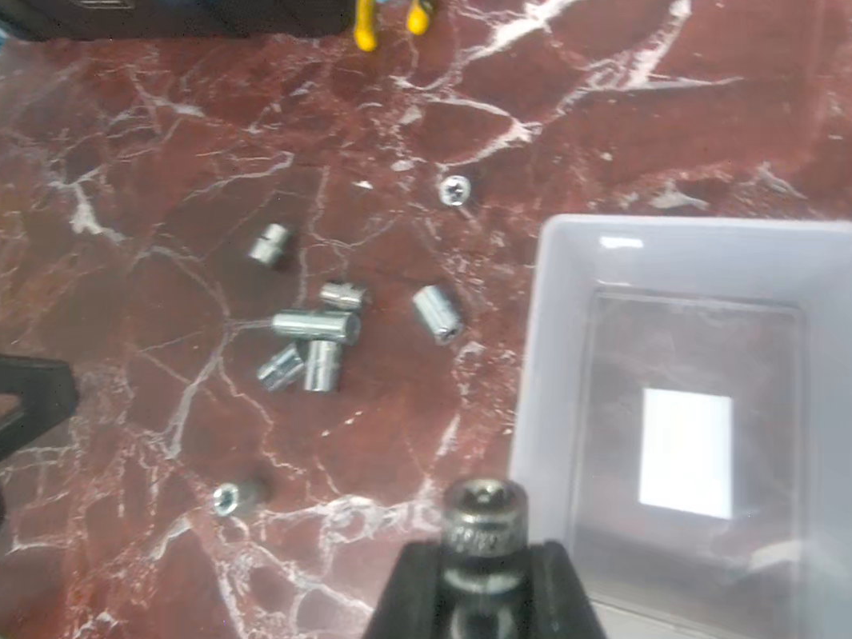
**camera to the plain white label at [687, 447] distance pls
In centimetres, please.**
I'd estimate 23.2 centimetres.

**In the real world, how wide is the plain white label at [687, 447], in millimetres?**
Probably around 37 millimetres.

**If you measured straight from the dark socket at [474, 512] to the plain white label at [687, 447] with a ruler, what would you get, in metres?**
Best guess: 0.176 metres.

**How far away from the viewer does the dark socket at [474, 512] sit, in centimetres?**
Maybe 8.5 centimetres.

